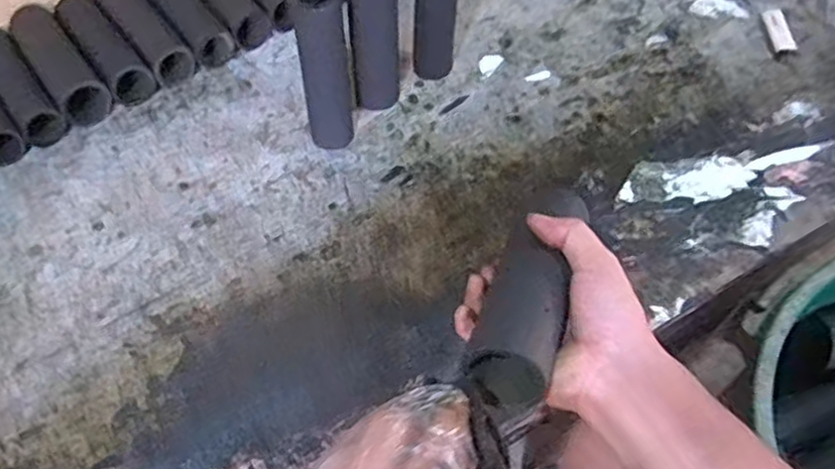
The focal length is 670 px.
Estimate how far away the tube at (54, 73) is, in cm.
82.6
